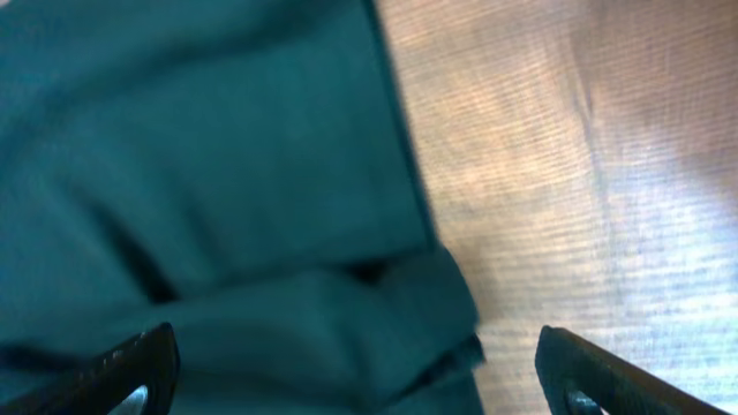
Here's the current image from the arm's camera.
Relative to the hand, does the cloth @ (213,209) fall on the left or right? left
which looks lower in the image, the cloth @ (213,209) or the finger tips the finger tips
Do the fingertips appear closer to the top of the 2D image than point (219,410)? yes
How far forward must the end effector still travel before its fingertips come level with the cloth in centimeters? ~8.2cm
